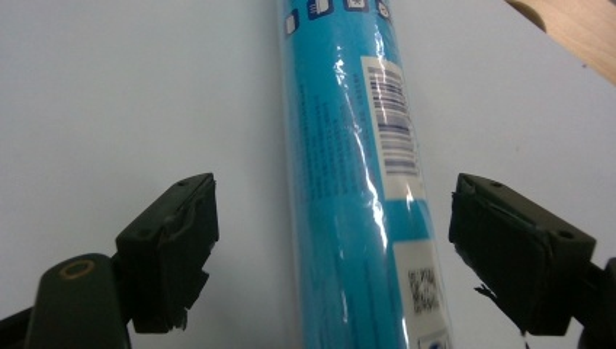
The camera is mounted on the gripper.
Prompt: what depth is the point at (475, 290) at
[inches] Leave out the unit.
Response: 6.8

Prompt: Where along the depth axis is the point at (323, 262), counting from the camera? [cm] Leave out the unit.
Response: 11.4

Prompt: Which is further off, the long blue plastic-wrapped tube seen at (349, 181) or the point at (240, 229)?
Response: point at (240, 229)

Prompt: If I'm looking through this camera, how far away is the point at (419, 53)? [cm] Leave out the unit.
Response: 21.1

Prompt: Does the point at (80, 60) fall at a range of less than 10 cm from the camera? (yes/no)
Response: No.

